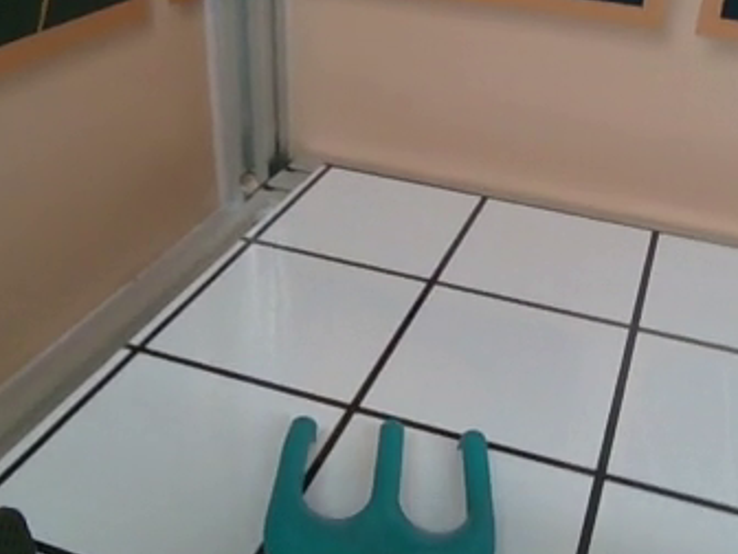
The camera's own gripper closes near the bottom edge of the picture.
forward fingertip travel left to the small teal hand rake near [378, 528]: 13 centimetres
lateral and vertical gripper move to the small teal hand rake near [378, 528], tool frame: left by 2 centimetres, down by 13 centimetres
